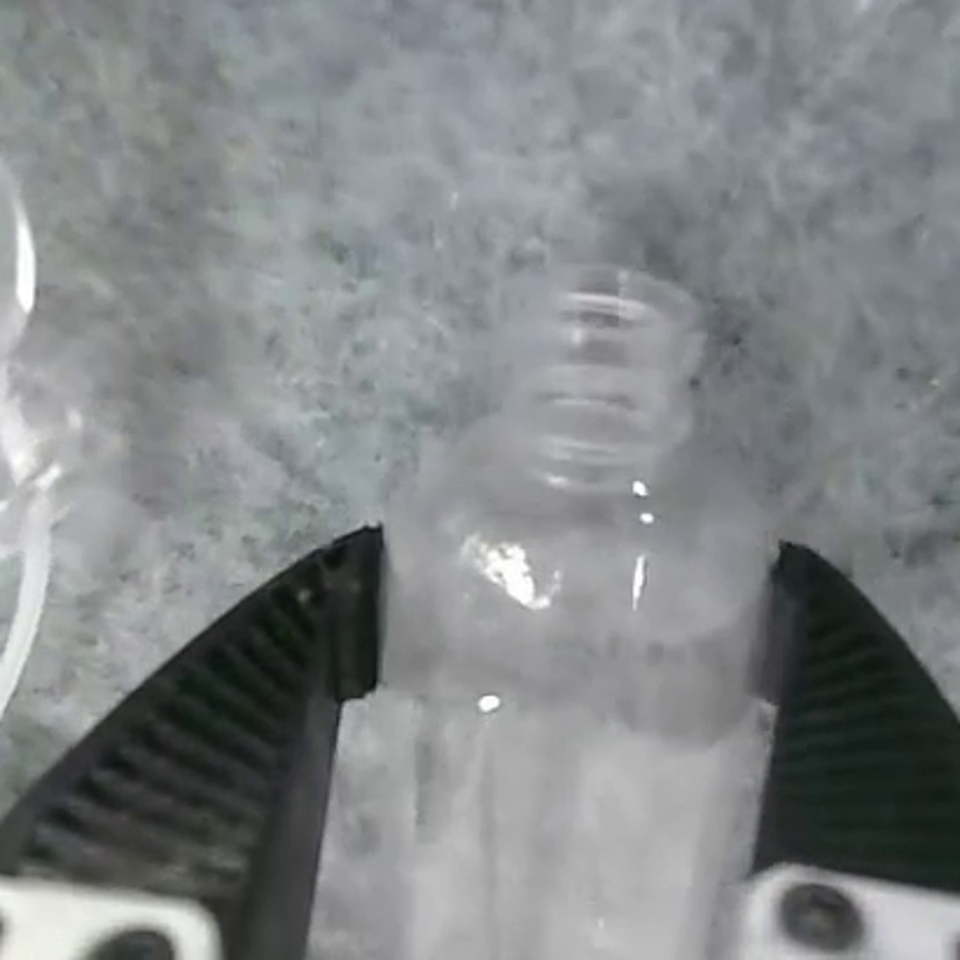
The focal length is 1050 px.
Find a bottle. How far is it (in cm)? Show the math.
Location: (573, 575)
Opposite edges: (387, 608), (758, 623)
Span in the image = sqrt((758 - 387)^2 + (623 - 608)^2) = 371 px
Real span: about 4.3 cm
Depth = focal length * real span / span in the image = 1050 * 4.3 / 371 = 12.2 cm
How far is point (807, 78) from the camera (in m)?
0.11
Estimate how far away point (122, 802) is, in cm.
8.7
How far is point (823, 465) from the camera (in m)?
0.13
